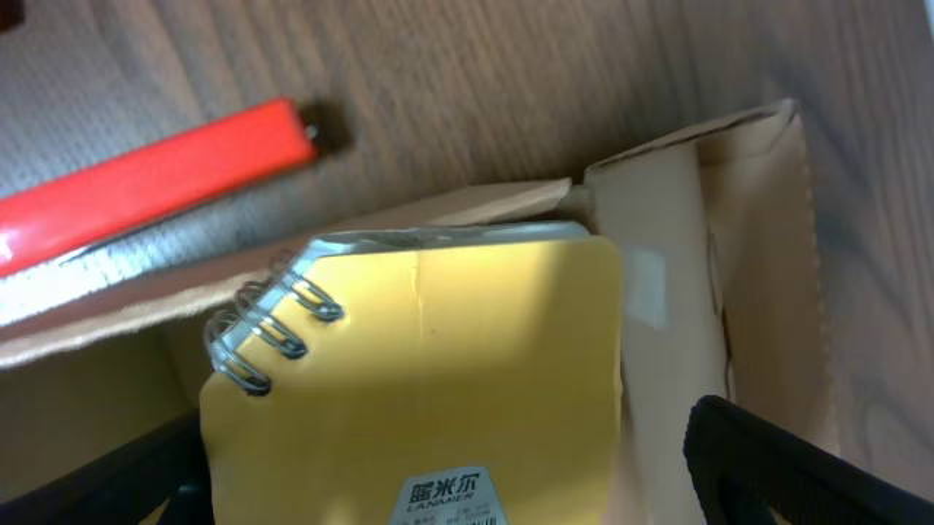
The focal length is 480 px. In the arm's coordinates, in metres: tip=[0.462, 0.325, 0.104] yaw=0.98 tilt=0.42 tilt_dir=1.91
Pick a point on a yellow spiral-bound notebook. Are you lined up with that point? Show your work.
Yellow spiral-bound notebook: pixel (432, 413)
Spot straight below the gripper: (461, 434)
Error right in the image: about -0.009 m
Error up in the image: about 0.011 m
Image right, in the arm's axes = (cos(yaw), sin(yaw)) = (cos(0.98), sin(0.98)) = (0.557, 0.830)
Image up, in the arm's axes = (-sin(yaw), cos(yaw)) = (-0.830, 0.557)
Move = error right * image right + error up * image up = -0.009 * (0.557, 0.830) + 0.011 * (-0.830, 0.557) = (-0.014, -0.001) m
New position = tip + move = (0.462, 0.325) + (-0.014, -0.001) = (0.448, 0.324) m
Length of the move = sqrt((-0.014)^2 + (-0.001)^2) = 0.014 m
Lined up (within 0.02 m)? 0.014 < 0.02, so yes
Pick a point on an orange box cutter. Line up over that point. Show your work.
Orange box cutter: pixel (161, 180)
Spot straight below the gripper: (461, 434)
Error right in the image: about -0.074 m
Error up in the image: about 0.054 m
Image right, in the arm's axes = (cos(yaw), sin(yaw)) = (cos(0.98), sin(0.98)) = (0.557, 0.830)
Image up, in the arm's axes = (-sin(yaw), cos(yaw)) = (-0.830, 0.557)
Move = error right * image right + error up * image up = -0.074 * (0.557, 0.830) + 0.054 * (-0.830, 0.557) = (-0.086, -0.031) m
New position = tip + move = (0.462, 0.325) + (-0.086, -0.031) = (0.376, 0.294) m
Length of the move = sqrt((-0.086)^2 + (-0.031)^2) = 0.091 m
Lined up before the move (within 0.02 m)? 0.091 >= 0.02, so no
